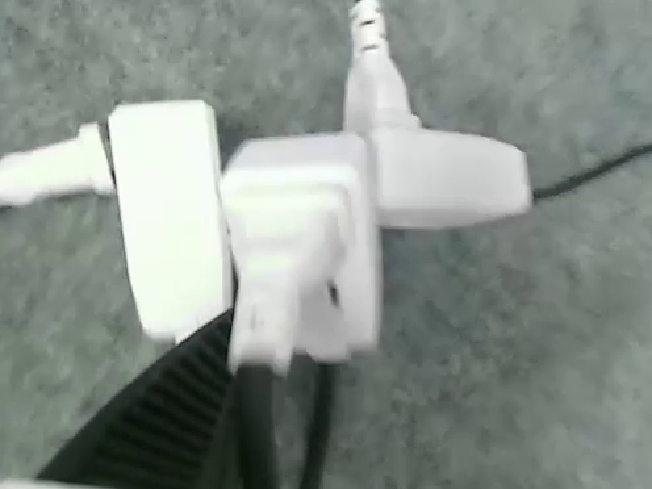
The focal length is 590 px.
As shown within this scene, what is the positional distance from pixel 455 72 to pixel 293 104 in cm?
4.8

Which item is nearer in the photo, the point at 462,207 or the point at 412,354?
the point at 462,207

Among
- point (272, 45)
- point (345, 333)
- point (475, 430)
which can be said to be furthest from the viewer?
point (475, 430)

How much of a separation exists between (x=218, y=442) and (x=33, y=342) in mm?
62

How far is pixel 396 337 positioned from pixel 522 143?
6.7 centimetres

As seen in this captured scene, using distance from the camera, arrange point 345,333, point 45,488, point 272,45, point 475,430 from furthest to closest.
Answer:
point 475,430 → point 272,45 → point 345,333 → point 45,488

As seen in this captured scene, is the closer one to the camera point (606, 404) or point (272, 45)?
point (272, 45)

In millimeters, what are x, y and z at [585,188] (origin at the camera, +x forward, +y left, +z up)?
(178, -79, 17)

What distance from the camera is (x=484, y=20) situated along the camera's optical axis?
0.163 metres

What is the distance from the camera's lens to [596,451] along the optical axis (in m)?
0.185

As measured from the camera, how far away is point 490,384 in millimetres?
171

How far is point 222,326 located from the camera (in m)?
0.112

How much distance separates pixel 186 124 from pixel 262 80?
0.038 metres

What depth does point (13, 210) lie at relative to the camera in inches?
5.02

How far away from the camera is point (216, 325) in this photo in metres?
0.112

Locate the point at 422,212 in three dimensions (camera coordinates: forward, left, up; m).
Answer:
(0.124, -0.020, 0.007)

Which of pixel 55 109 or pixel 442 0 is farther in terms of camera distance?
pixel 442 0

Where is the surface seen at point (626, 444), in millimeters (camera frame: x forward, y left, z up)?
(189, -95, -63)

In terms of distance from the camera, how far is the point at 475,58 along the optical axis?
0.163m

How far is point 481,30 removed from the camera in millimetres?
163

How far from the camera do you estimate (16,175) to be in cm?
11.8

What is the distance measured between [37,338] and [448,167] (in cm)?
9.6
